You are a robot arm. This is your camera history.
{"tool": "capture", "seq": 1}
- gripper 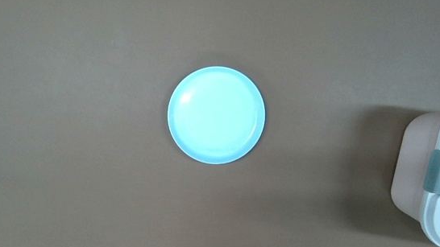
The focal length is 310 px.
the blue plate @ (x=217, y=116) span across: 187 mm
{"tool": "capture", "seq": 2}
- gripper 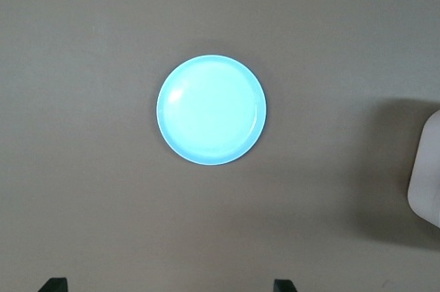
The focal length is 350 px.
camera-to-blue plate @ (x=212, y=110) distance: 603 mm
